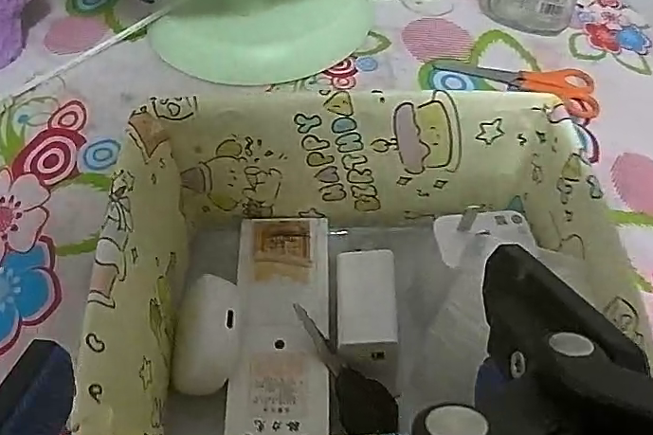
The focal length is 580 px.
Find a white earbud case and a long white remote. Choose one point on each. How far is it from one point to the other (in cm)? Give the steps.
White earbud case: pixel (207, 342), depth ≈ 23.7 cm
Long white remote: pixel (278, 333), depth ≈ 25.5 cm
Difference across the image ≈ 3.0 cm
Depth difference = 25.5 − 23.7 = 1.8 cm
Distance = √(difference across the image² + depth difference²) = √(3.0² + 1.8²) = 3.5 cm
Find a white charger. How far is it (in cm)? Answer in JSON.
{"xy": [365, 300], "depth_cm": 24.8}
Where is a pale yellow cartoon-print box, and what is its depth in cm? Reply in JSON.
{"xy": [358, 154], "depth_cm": 27.0}
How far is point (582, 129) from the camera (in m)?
0.364
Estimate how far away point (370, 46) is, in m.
0.424
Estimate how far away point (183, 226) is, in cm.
29.0
